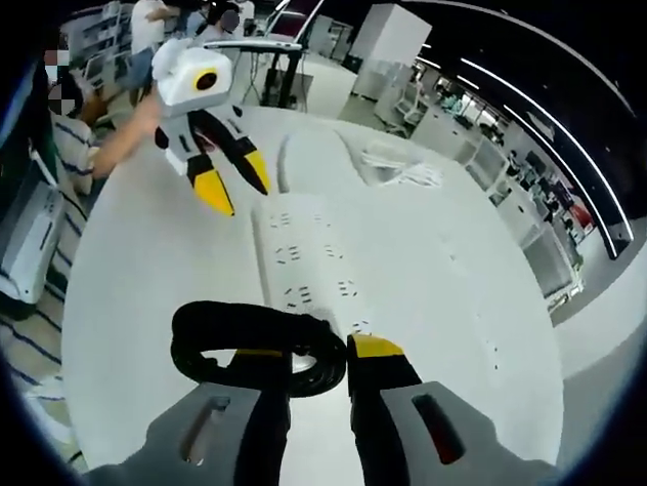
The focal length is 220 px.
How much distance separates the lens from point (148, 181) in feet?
0.771

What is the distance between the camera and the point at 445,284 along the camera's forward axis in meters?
0.308

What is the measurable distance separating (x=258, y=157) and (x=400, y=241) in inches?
9.53

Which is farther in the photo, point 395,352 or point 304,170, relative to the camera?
point 304,170

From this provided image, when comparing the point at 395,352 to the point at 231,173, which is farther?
the point at 231,173

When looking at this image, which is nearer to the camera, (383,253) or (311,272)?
(311,272)

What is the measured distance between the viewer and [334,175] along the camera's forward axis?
37.6 centimetres

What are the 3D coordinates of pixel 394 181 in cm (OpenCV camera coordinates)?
(14.2, -12.1, 40.4)

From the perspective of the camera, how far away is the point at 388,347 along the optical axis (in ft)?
0.303

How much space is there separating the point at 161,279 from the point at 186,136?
146mm

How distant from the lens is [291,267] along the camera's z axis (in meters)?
0.216

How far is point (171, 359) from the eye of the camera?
0.140 metres

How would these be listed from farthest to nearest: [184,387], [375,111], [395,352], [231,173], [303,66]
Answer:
[375,111], [303,66], [231,173], [184,387], [395,352]

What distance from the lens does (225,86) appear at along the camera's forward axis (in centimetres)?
16.2

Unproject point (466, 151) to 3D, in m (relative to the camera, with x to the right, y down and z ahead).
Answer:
(1.572, -1.002, 1.848)

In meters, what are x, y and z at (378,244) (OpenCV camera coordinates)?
(0.080, 0.002, 0.309)

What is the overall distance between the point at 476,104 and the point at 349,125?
4.569 m

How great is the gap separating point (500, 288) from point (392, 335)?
34.9 cm

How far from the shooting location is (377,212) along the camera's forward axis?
350mm

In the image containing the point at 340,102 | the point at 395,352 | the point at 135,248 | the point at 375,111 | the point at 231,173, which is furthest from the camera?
the point at 375,111

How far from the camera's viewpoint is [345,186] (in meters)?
0.368

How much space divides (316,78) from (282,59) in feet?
1.246

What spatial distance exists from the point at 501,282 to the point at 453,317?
0.815 ft
